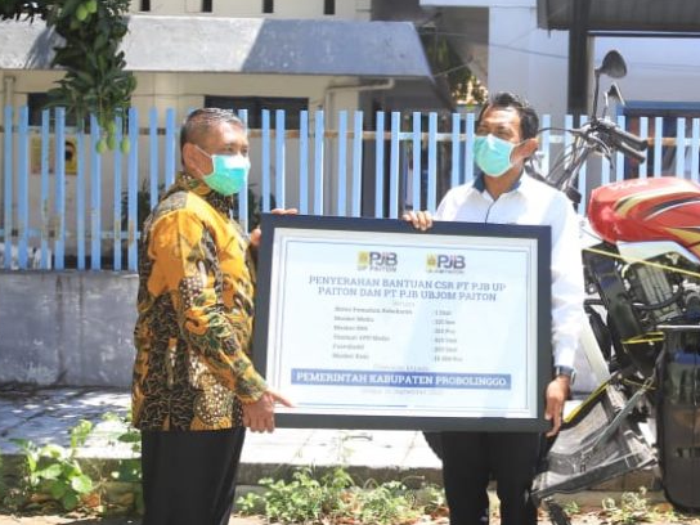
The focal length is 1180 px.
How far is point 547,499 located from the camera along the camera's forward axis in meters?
4.05

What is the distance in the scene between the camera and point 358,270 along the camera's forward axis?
12.6 feet

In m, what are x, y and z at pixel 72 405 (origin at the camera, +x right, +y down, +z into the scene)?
(-1.78, 0.93, 8.02)

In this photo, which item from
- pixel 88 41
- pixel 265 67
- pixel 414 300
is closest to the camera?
pixel 414 300

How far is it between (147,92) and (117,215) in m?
6.79

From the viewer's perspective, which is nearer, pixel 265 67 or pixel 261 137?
pixel 261 137

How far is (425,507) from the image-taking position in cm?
602

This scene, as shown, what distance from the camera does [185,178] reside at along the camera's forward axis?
3.60 meters

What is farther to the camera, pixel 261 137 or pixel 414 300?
pixel 261 137

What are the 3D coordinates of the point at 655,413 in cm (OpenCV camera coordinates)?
(100, 50, 379)

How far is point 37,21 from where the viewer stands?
1512cm

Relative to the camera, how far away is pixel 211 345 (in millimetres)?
3407

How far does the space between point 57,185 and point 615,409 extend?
5.37 meters

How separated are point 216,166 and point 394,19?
15201 millimetres

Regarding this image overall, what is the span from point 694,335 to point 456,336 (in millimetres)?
771

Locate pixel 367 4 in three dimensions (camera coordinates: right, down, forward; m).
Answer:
(0.25, -3.69, 16.82)

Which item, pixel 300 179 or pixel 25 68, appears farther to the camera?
pixel 25 68

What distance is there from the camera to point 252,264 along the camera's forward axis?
3874mm

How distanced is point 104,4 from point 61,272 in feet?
7.16

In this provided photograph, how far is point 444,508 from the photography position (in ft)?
19.5

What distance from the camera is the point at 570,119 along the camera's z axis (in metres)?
7.70

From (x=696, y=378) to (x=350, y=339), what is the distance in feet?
3.61

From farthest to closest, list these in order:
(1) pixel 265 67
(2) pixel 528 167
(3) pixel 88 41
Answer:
(1) pixel 265 67 → (3) pixel 88 41 → (2) pixel 528 167
